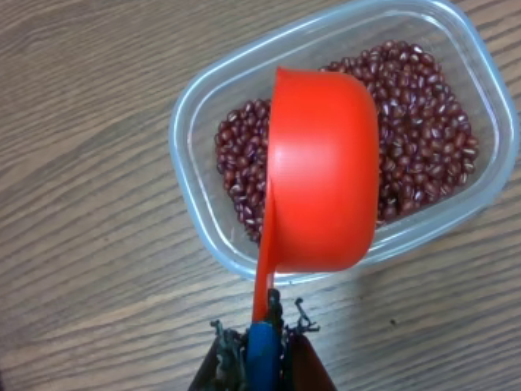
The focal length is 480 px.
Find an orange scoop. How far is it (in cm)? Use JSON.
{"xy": [321, 188], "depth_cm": 10.3}
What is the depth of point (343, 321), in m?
0.283
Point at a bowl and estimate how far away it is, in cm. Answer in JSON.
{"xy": [406, 15], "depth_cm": 23.4}
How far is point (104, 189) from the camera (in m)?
0.317
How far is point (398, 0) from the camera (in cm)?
22.9
